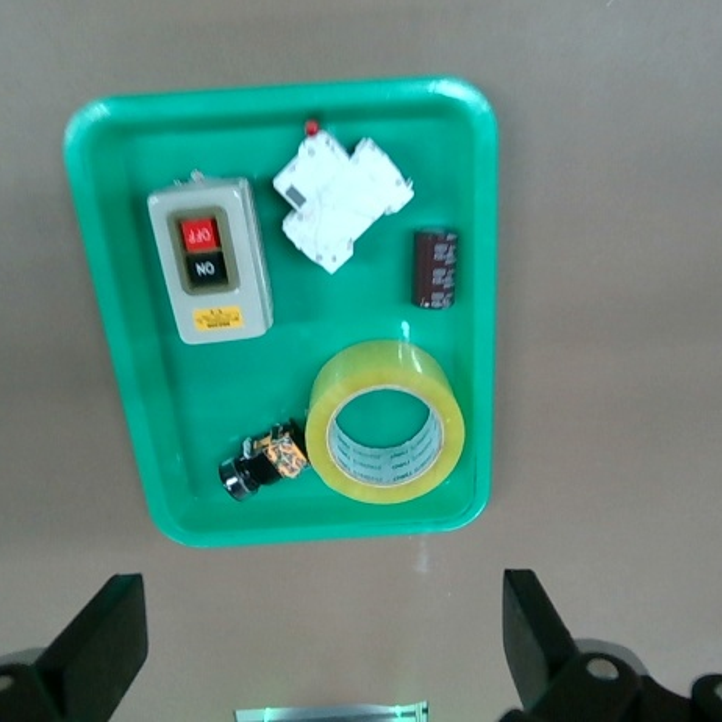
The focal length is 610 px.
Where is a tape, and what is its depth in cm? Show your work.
Pixel: (408, 471)
Edge pixels: (385, 341), (385, 502)
Span in pixels = 502 - 341 = 161 px
True span ≈ 11.8 cm
Distance from the camera = focal length · true span / span in pixels = 610 · 11.8 / 161 = 44.7 cm
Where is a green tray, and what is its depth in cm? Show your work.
Pixel: (196, 400)
Edge pixels: (276, 86), (306, 538)
Span in pixels = √((306 - 276)² + (538 - 86)²) = 453 px
True span ≈ 33.1 cm
Distance from the camera = focal length · true span / span in pixels = 610 · 33.1 / 453 = 44.6 cm
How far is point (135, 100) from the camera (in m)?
0.359
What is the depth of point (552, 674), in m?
0.111
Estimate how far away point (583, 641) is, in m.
0.576
